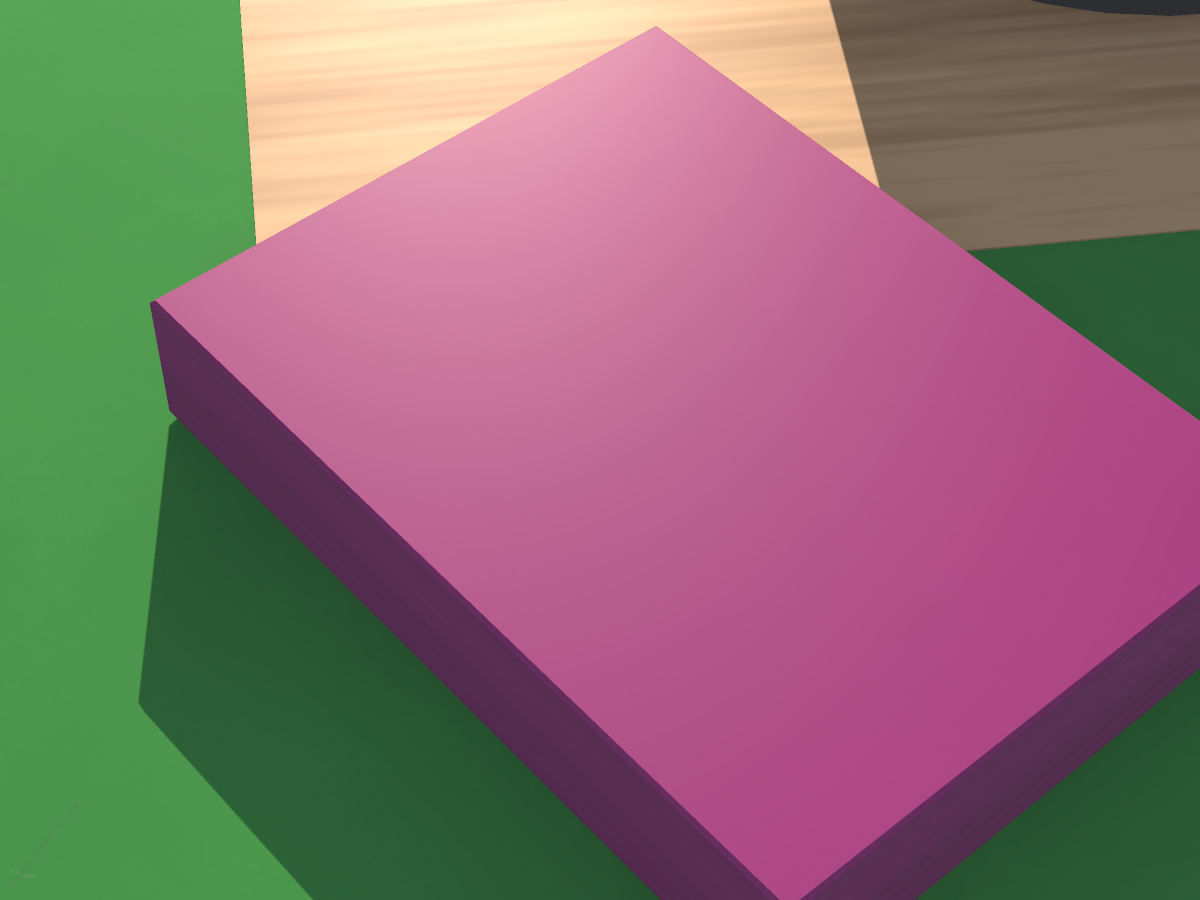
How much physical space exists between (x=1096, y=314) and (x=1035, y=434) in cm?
7.2

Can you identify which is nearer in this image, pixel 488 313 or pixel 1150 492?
pixel 1150 492

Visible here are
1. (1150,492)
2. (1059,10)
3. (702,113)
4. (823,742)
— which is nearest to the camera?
(823,742)

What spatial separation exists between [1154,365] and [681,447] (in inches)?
4.41

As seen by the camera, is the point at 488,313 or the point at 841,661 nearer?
the point at 841,661

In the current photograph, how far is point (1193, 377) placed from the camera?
47.1 cm

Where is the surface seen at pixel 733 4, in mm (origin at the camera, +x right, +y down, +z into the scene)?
(30, -101, 546)

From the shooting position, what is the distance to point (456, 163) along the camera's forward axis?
1.520 feet

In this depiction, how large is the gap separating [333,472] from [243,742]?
0.049 meters

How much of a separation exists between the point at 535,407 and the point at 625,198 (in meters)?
0.056

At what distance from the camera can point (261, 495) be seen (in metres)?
0.443

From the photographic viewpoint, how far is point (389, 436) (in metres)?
0.416

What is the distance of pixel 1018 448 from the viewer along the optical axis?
0.416m

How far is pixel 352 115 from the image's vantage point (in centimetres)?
51.9

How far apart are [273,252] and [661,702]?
4.86 inches

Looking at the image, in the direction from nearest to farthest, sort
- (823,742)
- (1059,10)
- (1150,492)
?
(823,742)
(1150,492)
(1059,10)

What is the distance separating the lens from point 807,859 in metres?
0.361

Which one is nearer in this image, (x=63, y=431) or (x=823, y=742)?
(x=823, y=742)

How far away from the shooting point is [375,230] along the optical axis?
451 millimetres

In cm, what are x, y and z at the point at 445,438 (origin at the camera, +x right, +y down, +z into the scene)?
(-2.7, -0.2, 41.6)

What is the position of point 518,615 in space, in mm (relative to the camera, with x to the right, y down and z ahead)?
(-13, 27, 391)

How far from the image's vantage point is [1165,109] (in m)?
0.523

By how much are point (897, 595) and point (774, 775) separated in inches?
1.64
